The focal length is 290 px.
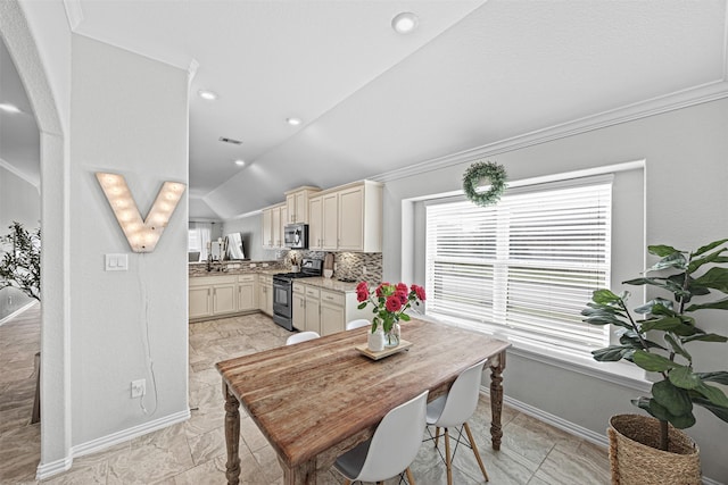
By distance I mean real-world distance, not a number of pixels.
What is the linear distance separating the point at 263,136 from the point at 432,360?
3.55m

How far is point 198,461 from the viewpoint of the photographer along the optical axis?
1955 mm

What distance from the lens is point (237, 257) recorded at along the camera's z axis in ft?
26.3

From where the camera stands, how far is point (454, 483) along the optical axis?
5.88 feet

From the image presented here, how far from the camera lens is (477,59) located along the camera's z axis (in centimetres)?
209

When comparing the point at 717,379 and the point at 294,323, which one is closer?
the point at 717,379

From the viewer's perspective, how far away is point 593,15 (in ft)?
5.28

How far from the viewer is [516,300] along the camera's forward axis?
111 inches

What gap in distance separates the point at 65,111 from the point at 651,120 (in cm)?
384

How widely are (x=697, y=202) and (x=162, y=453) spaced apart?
3894 millimetres

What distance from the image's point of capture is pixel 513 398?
260 centimetres

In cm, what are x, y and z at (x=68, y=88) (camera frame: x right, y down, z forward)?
(-195, -102, 190)

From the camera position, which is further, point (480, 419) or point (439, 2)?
point (480, 419)

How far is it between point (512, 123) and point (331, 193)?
2.72 meters

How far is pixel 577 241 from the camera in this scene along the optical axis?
2420 millimetres

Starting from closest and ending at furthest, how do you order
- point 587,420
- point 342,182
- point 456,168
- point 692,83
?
1. point 692,83
2. point 587,420
3. point 456,168
4. point 342,182

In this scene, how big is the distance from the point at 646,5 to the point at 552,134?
937 mm

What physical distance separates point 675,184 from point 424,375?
2014mm

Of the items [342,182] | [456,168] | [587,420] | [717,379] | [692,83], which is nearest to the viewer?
[717,379]

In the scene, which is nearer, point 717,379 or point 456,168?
point 717,379

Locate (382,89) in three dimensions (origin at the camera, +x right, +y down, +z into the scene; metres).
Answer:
(0.17, -1.41, 2.64)

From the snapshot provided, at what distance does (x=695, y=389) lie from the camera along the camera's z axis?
49.9 inches

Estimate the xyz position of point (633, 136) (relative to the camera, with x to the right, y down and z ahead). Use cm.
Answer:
(189, -74, 202)
